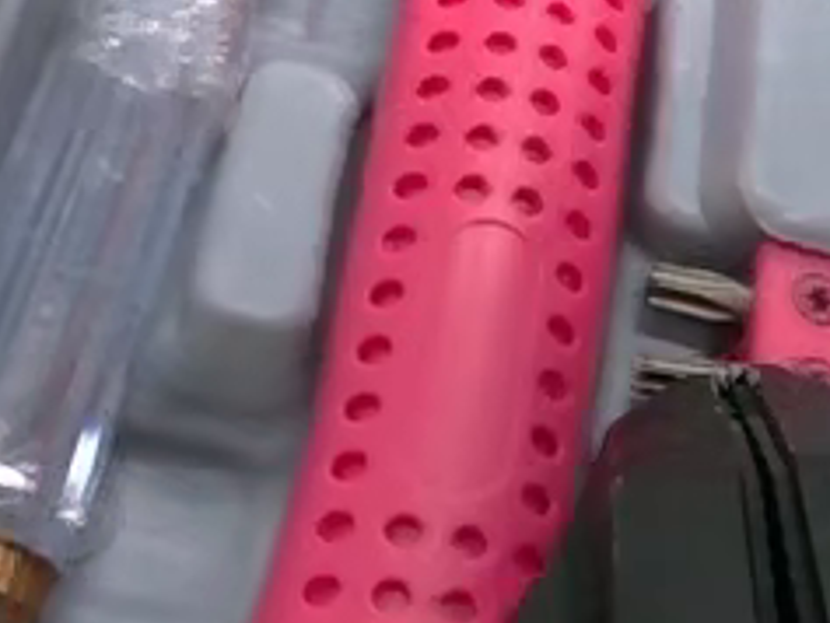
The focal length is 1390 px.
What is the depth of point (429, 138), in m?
0.107
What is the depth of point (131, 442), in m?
0.098
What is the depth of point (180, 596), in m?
0.096
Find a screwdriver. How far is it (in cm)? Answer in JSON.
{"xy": [478, 264], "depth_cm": 10.1}
